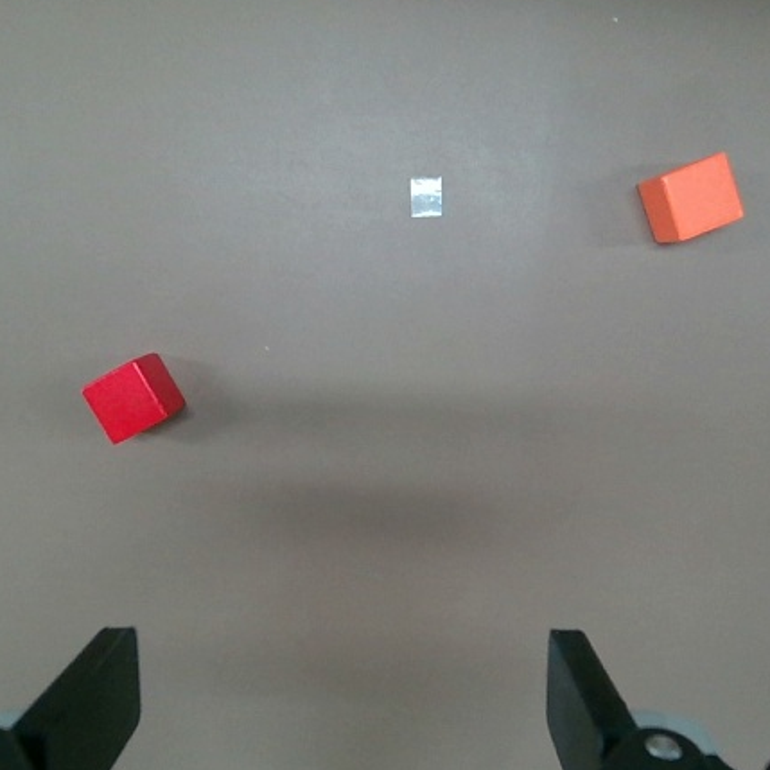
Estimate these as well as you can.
Prompt: To line the hand up with the red block near x=135, y=397, how far left or right, and how far up or down?
A) right 177 mm, then up 21 mm B) left 177 mm, then up 21 mm C) left 177 mm, then down 21 mm D) right 177 mm, then down 21 mm
Response: B)

Prompt: Distance from the jaw tips to the red block near x=135, y=397 along the approach axis?
A) 348 mm B) 104 mm C) 190 mm
Response: A)

